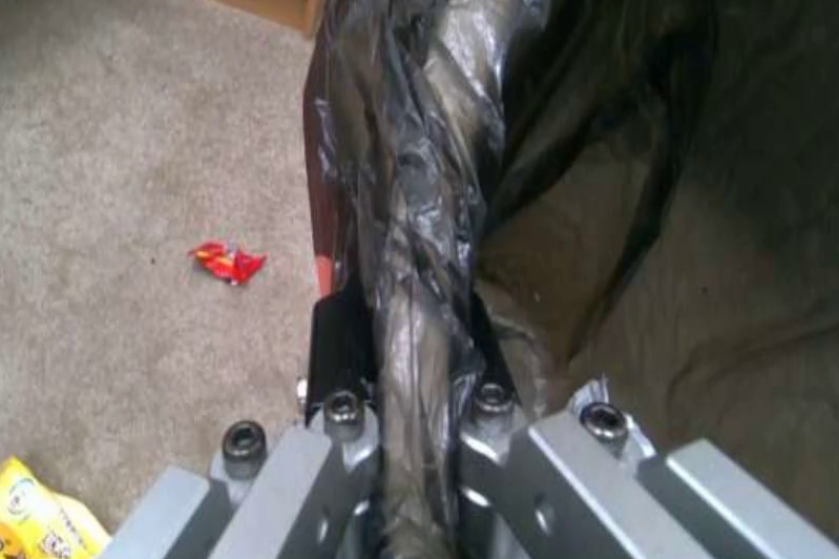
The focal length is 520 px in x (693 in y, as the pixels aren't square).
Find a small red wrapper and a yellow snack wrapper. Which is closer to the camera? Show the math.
Small red wrapper: at (235, 266), depth: about 55.3 cm
Yellow snack wrapper: at (32, 536), depth: about 37.0 cm
Comparison: 37.0 < 55.3
Answer: yellow snack wrapper
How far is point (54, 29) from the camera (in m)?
0.67
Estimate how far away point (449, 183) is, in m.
0.12
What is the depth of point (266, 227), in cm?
59.9
